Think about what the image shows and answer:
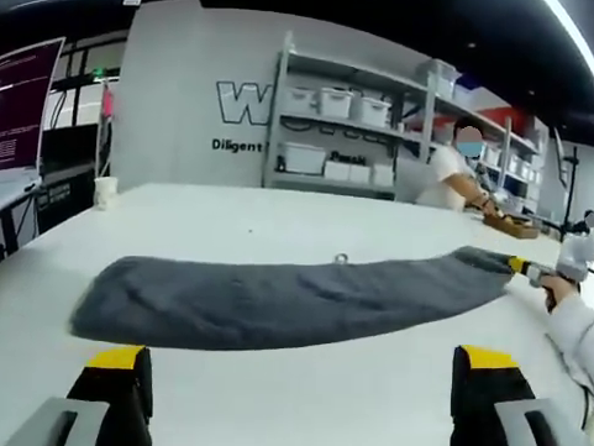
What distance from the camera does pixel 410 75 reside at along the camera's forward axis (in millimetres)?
2816

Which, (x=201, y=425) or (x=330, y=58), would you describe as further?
(x=330, y=58)

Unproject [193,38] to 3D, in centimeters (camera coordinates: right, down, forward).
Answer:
(-110.8, -198.6, 213.9)

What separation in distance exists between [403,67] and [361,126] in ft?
5.00

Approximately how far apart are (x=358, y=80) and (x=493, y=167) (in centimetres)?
211.0

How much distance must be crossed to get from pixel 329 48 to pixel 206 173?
1.99m

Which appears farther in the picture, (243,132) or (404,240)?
(243,132)

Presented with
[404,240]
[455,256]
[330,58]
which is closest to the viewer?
[455,256]

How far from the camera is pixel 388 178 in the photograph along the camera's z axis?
2.69 meters

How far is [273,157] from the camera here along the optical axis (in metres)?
2.15

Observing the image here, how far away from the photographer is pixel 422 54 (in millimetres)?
2774

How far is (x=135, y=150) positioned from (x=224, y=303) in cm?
272.2

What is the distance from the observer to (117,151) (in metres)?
2.22

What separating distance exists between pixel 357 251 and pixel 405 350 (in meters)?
0.29

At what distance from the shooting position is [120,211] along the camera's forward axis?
0.59 m

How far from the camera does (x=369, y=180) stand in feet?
8.86

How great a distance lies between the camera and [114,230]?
18.03 inches

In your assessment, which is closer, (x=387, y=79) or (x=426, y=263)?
(x=426, y=263)

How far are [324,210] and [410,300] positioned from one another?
1.800 feet

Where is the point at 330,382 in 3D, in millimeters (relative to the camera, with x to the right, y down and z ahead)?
(29, 137, 195)

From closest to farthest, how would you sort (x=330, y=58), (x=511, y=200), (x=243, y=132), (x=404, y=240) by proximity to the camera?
(x=404, y=240) → (x=330, y=58) → (x=243, y=132) → (x=511, y=200)

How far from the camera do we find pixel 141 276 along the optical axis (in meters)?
0.29

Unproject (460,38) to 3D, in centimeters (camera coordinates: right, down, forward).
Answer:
(195.2, -227.0, 211.9)
